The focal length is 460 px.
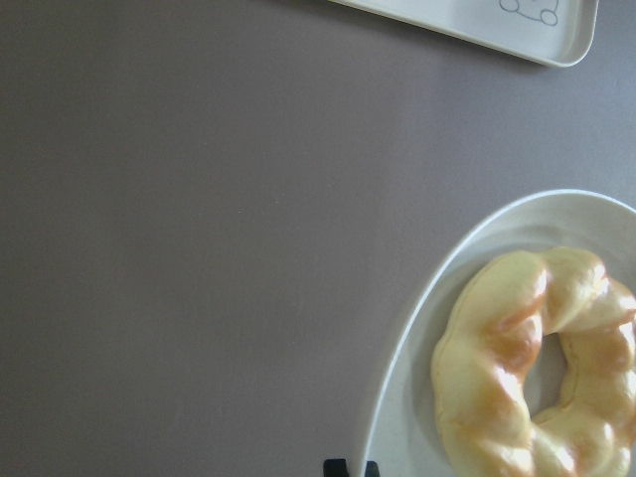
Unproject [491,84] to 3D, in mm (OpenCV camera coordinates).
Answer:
(140, -127, 375)

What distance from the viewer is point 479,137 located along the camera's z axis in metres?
0.376

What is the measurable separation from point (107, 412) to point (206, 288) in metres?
0.100

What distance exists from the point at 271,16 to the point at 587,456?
12.02 inches

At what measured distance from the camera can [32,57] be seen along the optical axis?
0.878 ft

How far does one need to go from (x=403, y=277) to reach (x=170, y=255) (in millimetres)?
176

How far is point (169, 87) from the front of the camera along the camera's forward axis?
294mm

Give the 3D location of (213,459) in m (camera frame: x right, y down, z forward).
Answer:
(-0.074, 0.153, 0.324)

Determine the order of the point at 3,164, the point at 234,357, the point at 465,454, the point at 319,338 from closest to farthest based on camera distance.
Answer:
the point at 465,454 → the point at 3,164 → the point at 234,357 → the point at 319,338

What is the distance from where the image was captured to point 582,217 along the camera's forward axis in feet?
0.644

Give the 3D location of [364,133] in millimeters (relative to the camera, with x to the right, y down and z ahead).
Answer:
(34, -80, 342)

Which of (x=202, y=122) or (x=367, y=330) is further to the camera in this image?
(x=367, y=330)

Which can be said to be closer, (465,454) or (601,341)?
(465,454)

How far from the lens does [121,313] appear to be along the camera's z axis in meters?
0.296

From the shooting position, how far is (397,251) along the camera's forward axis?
1.180 feet

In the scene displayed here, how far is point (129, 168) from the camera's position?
0.952 ft

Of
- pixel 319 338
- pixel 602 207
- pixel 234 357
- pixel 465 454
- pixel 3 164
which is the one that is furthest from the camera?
pixel 319 338

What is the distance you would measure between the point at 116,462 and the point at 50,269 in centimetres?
13.3

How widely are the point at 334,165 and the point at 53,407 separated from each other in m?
0.243

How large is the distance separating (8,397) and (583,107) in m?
0.492

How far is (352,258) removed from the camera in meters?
0.347

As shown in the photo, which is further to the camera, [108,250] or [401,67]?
[401,67]

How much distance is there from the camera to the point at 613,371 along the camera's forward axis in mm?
198
